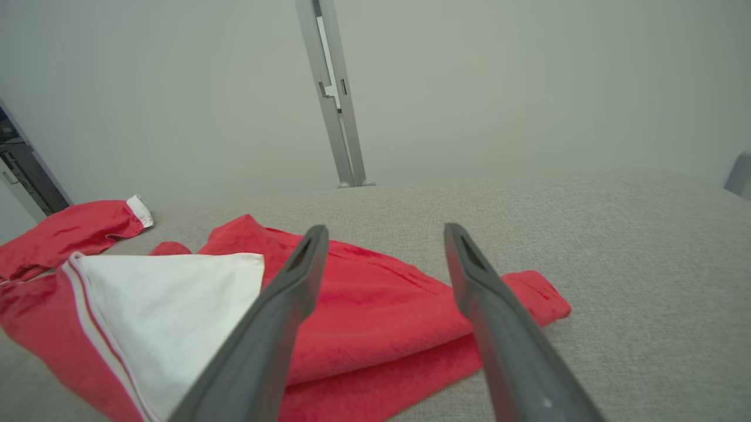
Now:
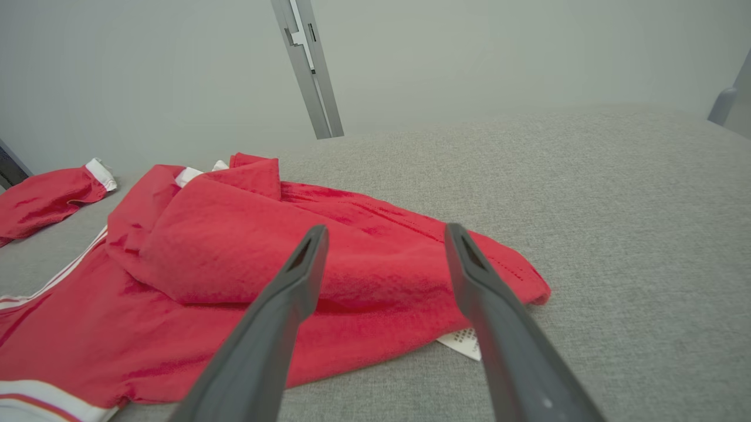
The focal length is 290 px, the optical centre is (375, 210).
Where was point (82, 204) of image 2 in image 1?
[119, 238]
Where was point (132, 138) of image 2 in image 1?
[166, 170]
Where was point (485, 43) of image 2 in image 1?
[505, 102]
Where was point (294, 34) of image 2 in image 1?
[327, 87]
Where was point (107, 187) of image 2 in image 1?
[144, 224]
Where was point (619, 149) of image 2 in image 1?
[641, 223]
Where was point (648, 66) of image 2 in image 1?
[666, 128]
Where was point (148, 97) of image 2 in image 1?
[186, 134]
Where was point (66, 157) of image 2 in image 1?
[101, 183]
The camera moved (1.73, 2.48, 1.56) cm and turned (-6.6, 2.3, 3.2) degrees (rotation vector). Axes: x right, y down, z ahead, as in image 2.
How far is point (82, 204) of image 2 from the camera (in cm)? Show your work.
Match in image 1: (119, 238)
Lens distortion: too large to triangulate
Depth by eye ≈ 40.2 cm
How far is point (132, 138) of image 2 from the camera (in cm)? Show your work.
Match in image 1: (166, 170)
Lens distortion: small
Corrected for the turn = (166, 170) rotated by (6.6, -2.3, -3.2) degrees = (140, 146)
Shift in x = 140 − 132 = 8 px, too small to triangulate
Depth by eye ≈ 78.8 cm
